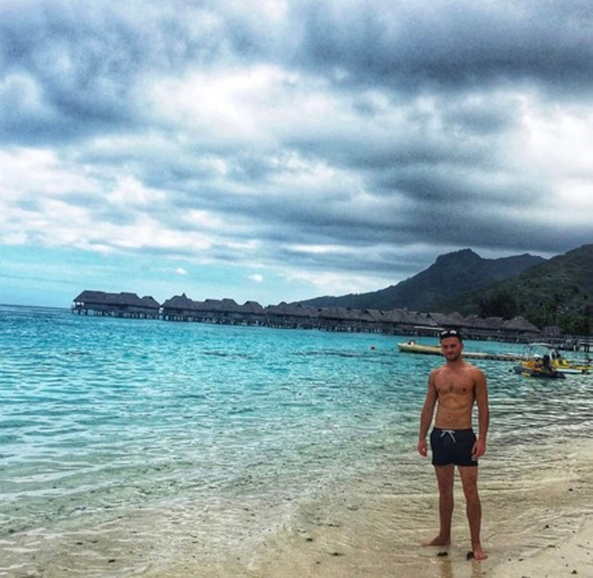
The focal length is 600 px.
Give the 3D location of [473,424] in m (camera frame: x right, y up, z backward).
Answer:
(4.32, -3.32, -14.55)

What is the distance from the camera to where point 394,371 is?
3544 cm

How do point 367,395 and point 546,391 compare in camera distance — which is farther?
point 546,391

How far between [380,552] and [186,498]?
2.71 m

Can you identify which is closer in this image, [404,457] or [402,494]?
[402,494]

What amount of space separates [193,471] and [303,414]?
701cm

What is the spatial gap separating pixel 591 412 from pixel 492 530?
1588 cm

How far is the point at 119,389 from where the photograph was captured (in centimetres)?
1920

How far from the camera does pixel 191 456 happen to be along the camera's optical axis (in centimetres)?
982

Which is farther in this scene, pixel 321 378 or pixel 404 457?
pixel 321 378

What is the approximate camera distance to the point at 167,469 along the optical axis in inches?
347

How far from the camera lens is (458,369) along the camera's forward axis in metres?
5.71

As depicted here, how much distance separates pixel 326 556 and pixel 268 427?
307 inches

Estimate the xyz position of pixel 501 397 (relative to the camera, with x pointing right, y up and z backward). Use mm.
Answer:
(7936, -4212, -23109)

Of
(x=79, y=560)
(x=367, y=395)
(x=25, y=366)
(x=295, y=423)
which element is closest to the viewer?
(x=79, y=560)

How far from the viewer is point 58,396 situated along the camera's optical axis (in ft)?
54.3

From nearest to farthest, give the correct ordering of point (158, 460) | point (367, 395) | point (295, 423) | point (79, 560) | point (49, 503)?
point (79, 560) → point (49, 503) → point (158, 460) → point (295, 423) → point (367, 395)

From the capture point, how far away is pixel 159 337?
6662 cm

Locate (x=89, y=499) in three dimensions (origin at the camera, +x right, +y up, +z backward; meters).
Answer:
(-2.50, -2.54, -7.20)

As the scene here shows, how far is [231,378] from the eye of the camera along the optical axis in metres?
25.6

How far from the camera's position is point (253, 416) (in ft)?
48.8

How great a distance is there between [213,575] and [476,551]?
242 centimetres

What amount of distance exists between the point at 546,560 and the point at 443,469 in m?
1.19
